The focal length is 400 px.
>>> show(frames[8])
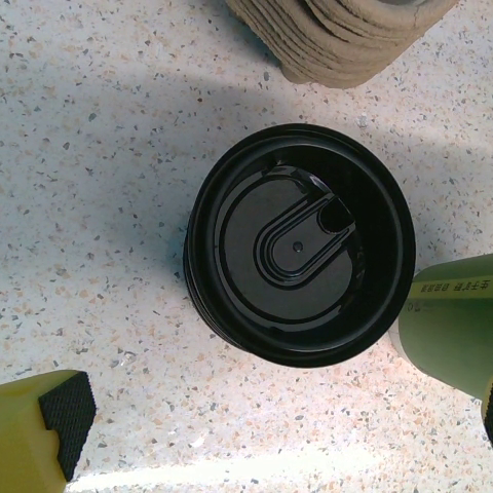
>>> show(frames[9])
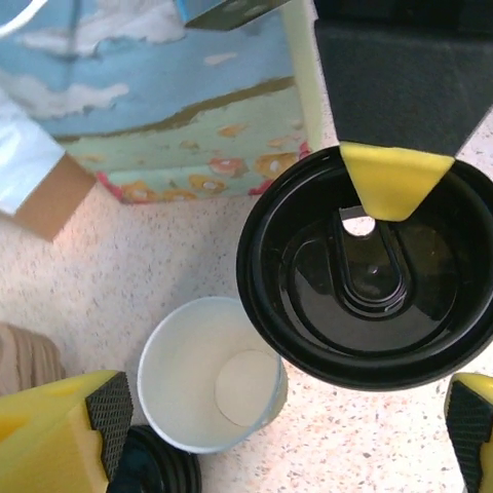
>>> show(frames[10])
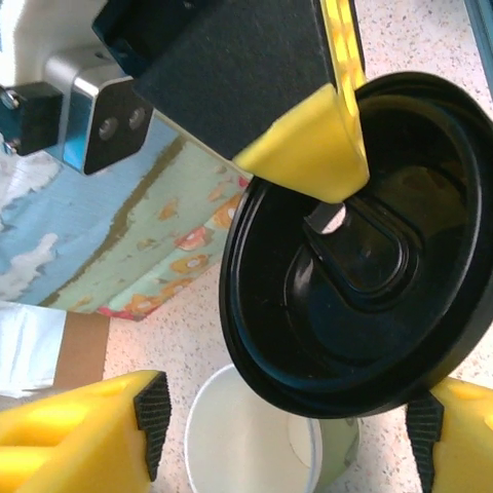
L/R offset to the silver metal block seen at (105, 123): left: 0.068m
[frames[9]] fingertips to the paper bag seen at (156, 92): left: 0.088m; up: 0.043m; forward: 0.218m
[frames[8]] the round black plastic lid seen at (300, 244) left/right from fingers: right: 0.006m
